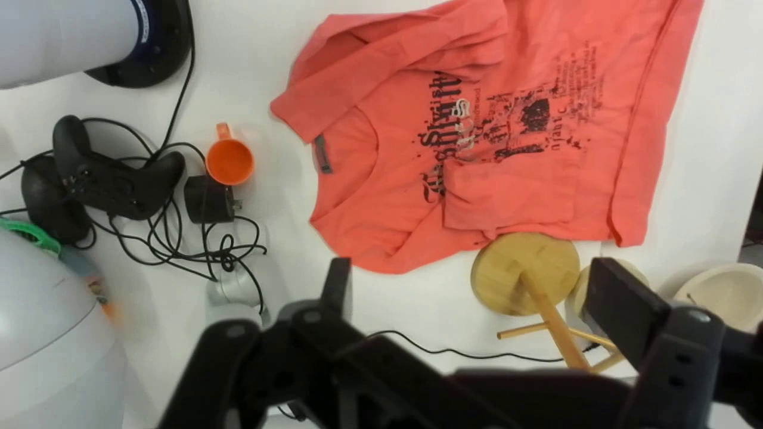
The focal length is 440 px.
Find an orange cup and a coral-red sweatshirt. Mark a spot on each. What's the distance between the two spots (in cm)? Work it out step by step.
Orange cup: at (229, 160), depth: about 55.5 cm
Coral-red sweatshirt: at (411, 184), depth: about 60.2 cm
Difference across the image: about 23.5 cm
Depth difference = 60.2 - 55.5 = 4.7 cm
Distance = sqrt(difference across the image^2 + depth difference^2) = sqrt(23.5^2 + 4.7^2) = 24.0 cm
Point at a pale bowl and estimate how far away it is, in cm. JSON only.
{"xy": [723, 295], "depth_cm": 68.9}
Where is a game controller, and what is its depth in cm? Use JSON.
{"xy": [112, 175], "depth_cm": 53.8}
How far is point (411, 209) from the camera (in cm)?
62.0
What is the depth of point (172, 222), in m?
0.614
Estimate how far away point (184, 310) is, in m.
0.686
